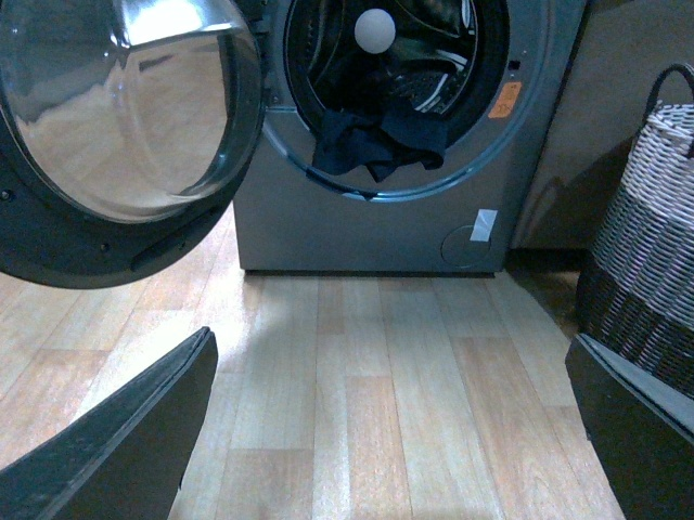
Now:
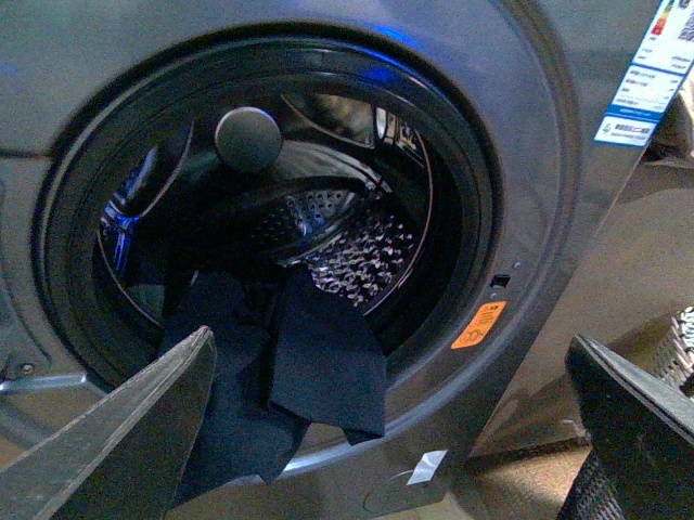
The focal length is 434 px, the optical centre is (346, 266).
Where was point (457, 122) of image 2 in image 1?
out of view
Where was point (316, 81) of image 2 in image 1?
out of view
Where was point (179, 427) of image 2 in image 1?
on the gripper
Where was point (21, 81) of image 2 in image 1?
out of view
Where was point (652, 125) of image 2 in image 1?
out of view
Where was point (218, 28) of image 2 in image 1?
out of view
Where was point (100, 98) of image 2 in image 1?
out of view
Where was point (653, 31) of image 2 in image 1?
out of view
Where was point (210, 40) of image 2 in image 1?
out of view
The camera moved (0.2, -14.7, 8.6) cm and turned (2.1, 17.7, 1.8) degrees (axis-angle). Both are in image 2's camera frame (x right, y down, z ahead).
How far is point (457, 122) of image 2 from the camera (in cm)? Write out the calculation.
In image 1: out of view, so can't triangulate
Depth by eye: about 30.9 cm
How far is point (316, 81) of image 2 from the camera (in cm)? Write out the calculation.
In image 1: out of view, so can't triangulate
Depth by eye: about 26.4 cm
